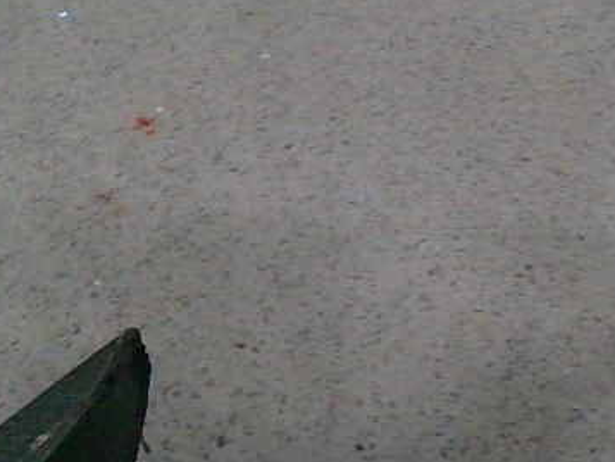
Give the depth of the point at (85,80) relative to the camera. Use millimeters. Along the camera's viewing axis, the point at (85,80) is 337 mm out.
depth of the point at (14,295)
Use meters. From where the picture was taken, the point at (14,295) is about 0.259 m away.
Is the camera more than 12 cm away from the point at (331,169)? Yes
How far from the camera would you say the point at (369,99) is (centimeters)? From where the picture was taken, the point at (369,99) is about 31.7 cm away.
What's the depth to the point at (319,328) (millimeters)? The point at (319,328) lies at roughly 242 mm from the camera.
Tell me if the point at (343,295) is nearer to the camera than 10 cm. No
